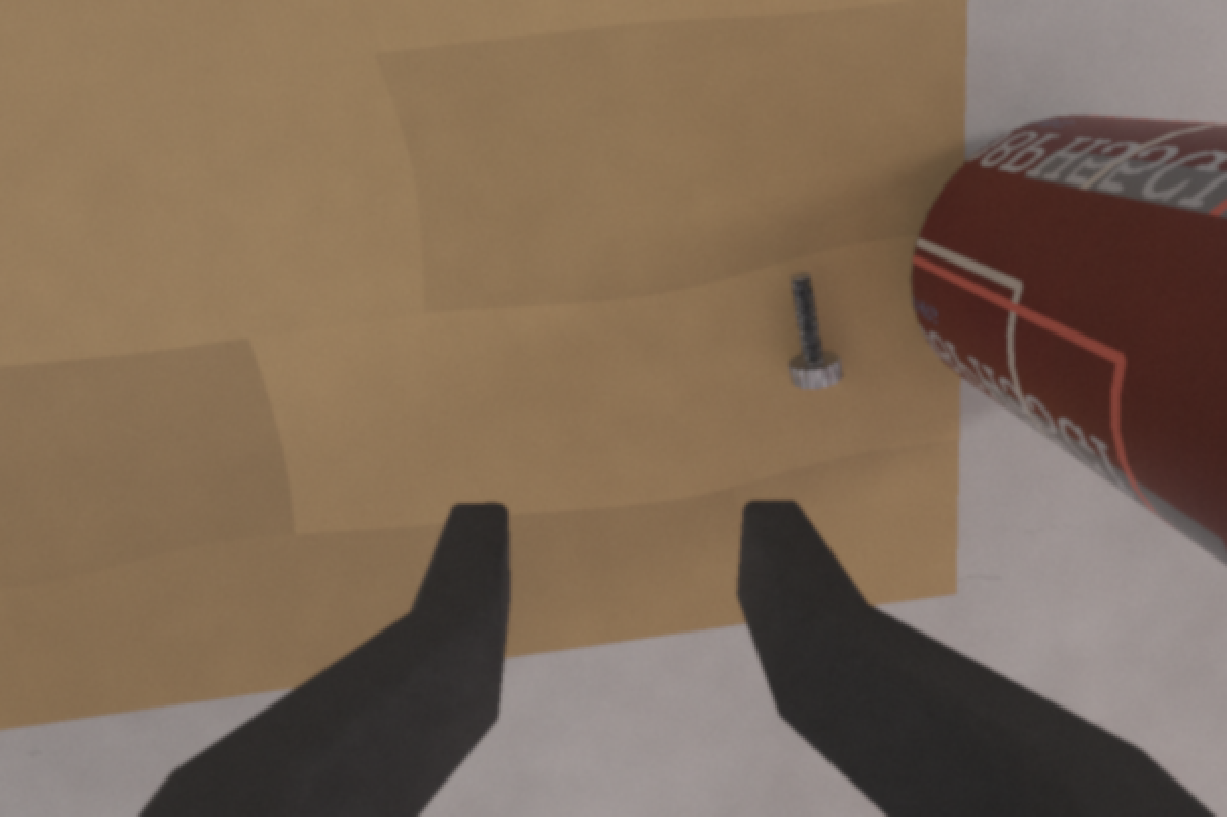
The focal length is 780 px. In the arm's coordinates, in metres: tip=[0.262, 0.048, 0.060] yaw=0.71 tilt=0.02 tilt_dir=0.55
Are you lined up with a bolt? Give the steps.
Bolt: at (812, 357)
Where the gripper would land: (598, 392)
Gap right in the picture ~ 0.049 m
Gap up in the picture ~ 0.011 m
Picture right, in the arm's axes = (cos(yaw), sin(yaw)) = (cos(0.71), sin(0.71)) = (0.758, 0.652)
Picture up, in the arm's axes = (-sin(yaw), cos(yaw)) = (-0.652, 0.758)
Move = gap right * picture right + gap up * picture up = 0.049 * (0.758, 0.652) + 0.011 * (-0.652, 0.758) = (0.030, 0.040) m
Goal = tip + move = (0.262, 0.048) + (0.030, 0.040) = (0.292, 0.088) m
Distance to move = sqrt(0.030**2 + 0.040**2) = 0.050 m
Lined up (within 0.02 m)? 0.050 >= 0.02, so no
